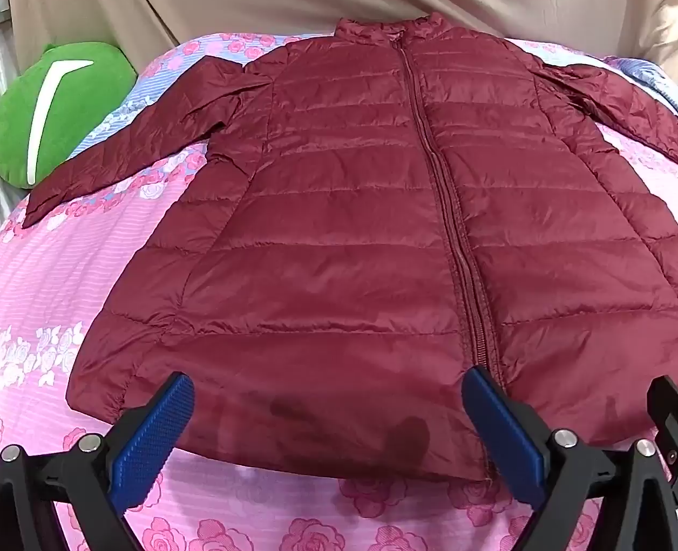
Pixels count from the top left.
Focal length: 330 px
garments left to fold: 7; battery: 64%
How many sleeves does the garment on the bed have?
It has two sleeves.
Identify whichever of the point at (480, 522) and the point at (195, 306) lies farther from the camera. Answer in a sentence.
The point at (195, 306), it's more distant.
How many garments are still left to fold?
7 garments
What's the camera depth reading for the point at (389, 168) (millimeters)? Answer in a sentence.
The point at (389, 168) sits about 279 mm away.
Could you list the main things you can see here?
I can see a jacket laid out on a floral bedspread, a green cushion, a beige curtain-like cloth and some gripper fingers.
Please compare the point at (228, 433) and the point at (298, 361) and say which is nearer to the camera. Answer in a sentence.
That would be the point at (228, 433).
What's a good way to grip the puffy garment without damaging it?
Gently pinch the fabric, avoiding the zipper.
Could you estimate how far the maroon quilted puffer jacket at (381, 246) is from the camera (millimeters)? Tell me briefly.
Maybe 223 mm.
